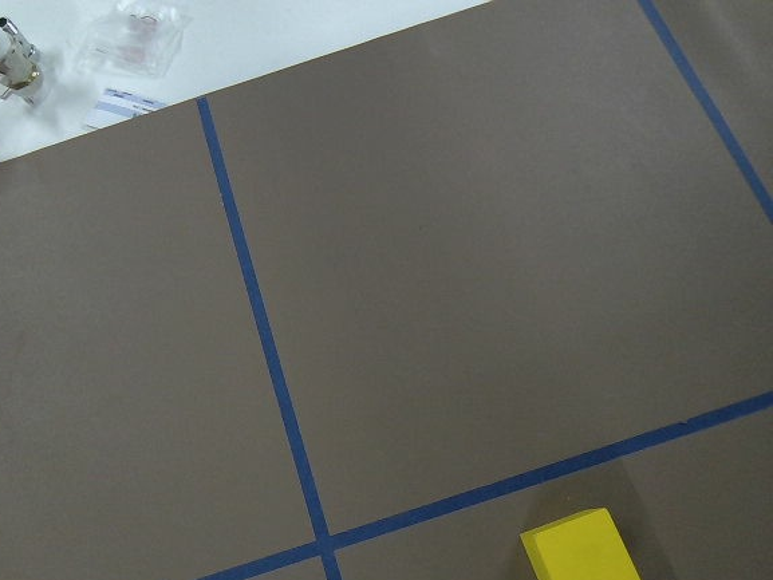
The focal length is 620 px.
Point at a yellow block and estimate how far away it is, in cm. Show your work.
Pixel: (587, 572)
Edge pixels: (539, 579), (623, 546)
Size in the image = sqrt((623 - 539)^2 + (579 - 546)^2) = 90 px
True size: about 5.7 cm
Depth = focal length * true size / size in the image = 620 * 5.7 / 90 = 39.3 cm
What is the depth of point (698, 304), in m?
0.46
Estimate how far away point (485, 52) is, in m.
0.55
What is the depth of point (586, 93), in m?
0.53
